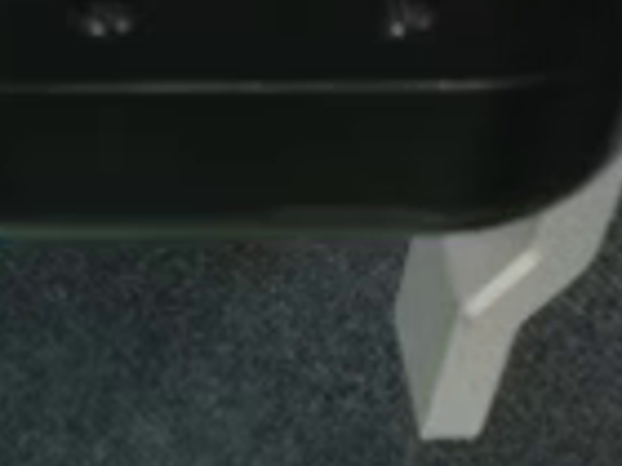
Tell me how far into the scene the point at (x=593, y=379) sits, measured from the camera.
49.5 cm.
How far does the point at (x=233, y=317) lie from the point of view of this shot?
50.5 cm.
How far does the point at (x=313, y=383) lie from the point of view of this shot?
50.2 cm.
